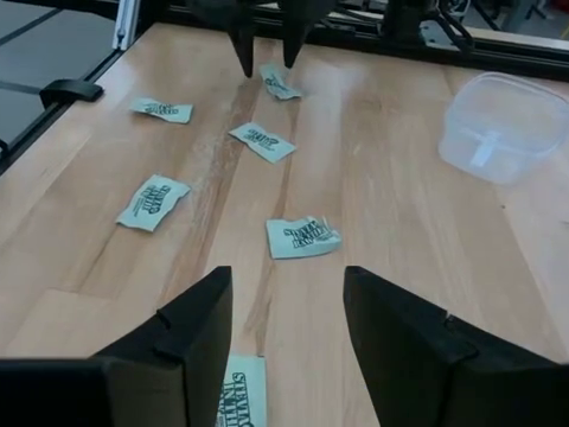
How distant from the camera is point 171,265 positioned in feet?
0.84

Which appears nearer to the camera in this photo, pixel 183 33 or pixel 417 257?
pixel 417 257

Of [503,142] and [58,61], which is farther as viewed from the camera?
[58,61]

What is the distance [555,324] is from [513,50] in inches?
18.69

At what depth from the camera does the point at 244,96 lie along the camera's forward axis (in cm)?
42.9

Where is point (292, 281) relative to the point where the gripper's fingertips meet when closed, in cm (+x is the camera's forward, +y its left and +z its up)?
(15.1, -0.4, -2.7)

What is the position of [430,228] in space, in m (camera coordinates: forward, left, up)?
(0.318, -0.116, -0.012)

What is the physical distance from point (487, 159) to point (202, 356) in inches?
14.09

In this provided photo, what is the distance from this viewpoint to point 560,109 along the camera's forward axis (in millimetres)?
458

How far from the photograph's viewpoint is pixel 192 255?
0.26 meters

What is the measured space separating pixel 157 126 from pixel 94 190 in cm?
10.3

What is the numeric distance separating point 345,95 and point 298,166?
157mm

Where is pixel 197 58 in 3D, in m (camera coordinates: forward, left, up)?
(0.482, 0.112, 0.197)

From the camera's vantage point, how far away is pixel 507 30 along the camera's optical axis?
2.23 m

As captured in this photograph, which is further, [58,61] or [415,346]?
[58,61]

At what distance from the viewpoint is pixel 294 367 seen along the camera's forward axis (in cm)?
21.9

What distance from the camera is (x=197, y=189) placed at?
311 millimetres

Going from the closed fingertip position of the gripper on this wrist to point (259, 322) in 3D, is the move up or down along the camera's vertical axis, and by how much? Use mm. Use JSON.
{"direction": "down", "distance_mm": 47}

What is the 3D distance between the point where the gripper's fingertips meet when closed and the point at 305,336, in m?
0.14

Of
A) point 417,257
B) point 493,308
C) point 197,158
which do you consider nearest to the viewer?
point 493,308

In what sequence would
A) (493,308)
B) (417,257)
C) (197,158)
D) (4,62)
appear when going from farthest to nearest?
(4,62), (197,158), (417,257), (493,308)

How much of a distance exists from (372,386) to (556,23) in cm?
459.3

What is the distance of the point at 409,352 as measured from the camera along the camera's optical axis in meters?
0.07

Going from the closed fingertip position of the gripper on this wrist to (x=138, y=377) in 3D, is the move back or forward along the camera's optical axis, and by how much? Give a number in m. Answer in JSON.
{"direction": "back", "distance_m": 0.069}

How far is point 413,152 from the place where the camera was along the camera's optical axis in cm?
39.2

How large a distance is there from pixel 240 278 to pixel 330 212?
3.86 inches

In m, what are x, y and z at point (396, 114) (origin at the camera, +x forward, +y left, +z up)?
(0.443, -0.124, 0.111)
